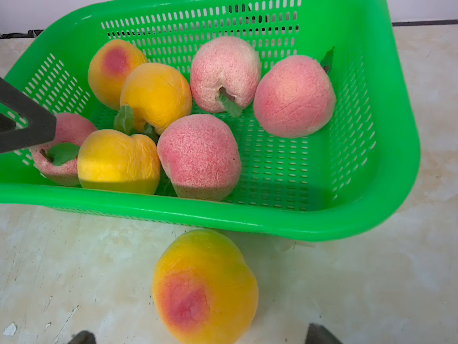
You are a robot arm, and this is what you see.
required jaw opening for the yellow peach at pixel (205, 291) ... 7 cm
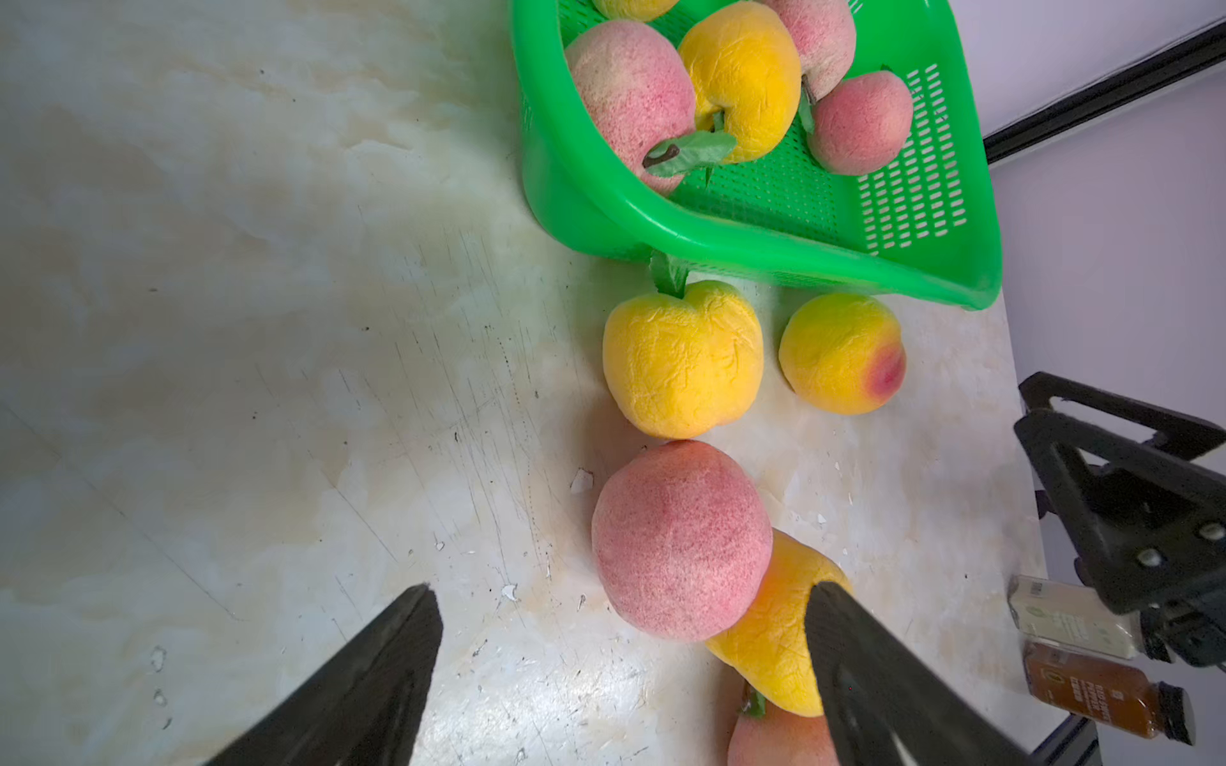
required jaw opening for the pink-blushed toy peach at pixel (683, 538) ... 7 cm
